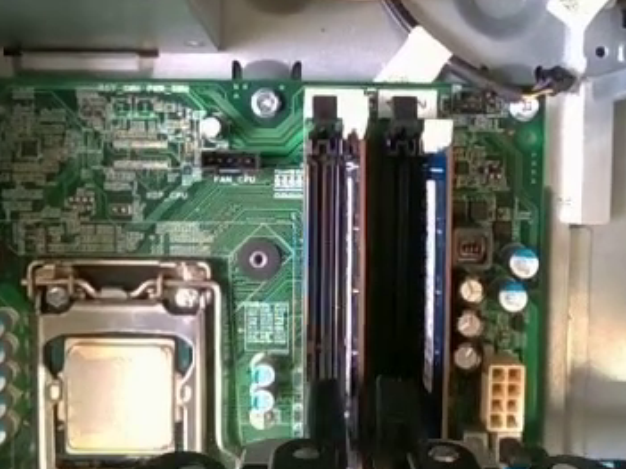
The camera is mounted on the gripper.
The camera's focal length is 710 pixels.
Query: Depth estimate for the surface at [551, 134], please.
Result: Roughly 20.4 cm
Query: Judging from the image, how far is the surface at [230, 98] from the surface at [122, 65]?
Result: Roughly 3.3 cm
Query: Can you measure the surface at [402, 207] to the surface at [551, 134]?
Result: Roughly 5.8 cm
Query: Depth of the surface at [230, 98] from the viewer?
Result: Roughly 19.3 cm
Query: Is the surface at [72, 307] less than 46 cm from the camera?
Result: Yes
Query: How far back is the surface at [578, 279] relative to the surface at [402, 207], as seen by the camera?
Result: Roughly 4.0 cm
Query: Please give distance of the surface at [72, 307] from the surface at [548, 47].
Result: Roughly 15.5 cm
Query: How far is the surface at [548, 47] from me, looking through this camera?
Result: Roughly 20.5 cm
